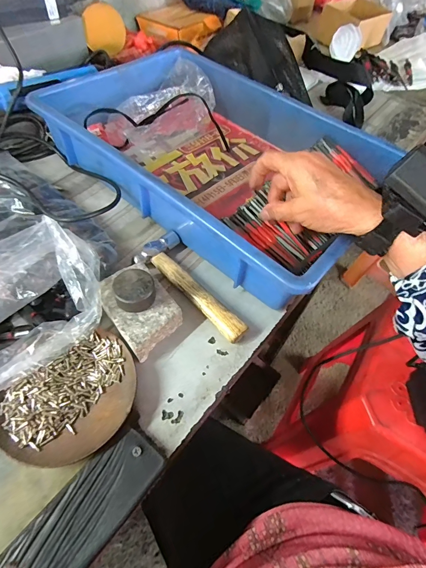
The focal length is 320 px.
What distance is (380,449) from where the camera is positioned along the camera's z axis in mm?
451

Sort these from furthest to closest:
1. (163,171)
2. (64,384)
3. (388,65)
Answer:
(388,65) > (163,171) > (64,384)

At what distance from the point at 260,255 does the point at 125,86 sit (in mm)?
409

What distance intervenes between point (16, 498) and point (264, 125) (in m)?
0.55

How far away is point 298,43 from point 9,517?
2.897ft

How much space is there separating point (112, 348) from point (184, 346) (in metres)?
0.07

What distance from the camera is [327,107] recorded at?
2.158ft

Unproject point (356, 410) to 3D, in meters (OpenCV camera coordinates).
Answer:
(0.201, 0.177, 0.453)

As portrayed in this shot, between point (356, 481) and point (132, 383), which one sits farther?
point (356, 481)

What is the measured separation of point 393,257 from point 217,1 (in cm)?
71.4

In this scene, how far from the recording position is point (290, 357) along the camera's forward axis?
3.450 feet

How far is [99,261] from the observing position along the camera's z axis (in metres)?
0.33

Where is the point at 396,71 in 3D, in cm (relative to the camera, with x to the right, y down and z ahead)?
(42.3, -49.1, 74.8)

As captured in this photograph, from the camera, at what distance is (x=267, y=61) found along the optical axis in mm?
550

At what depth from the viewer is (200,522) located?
369 mm

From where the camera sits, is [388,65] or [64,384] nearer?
[64,384]

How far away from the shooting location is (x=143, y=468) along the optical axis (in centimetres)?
25.0

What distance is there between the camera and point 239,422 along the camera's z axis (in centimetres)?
90.3

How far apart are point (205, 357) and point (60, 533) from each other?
0.555 ft

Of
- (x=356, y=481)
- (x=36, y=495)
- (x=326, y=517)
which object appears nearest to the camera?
(x=36, y=495)

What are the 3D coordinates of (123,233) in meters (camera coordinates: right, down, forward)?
(-0.112, -0.063, 0.403)

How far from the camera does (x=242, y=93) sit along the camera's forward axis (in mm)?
516

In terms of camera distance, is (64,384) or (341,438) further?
(341,438)
